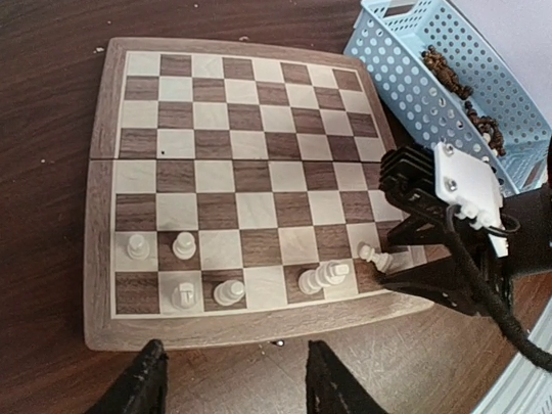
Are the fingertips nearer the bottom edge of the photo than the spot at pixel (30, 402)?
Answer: no
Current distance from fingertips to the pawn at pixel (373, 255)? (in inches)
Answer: 8 inches
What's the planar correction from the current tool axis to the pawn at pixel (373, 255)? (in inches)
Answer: 4 inches right, 3 inches down
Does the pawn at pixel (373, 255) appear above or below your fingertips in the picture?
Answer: above
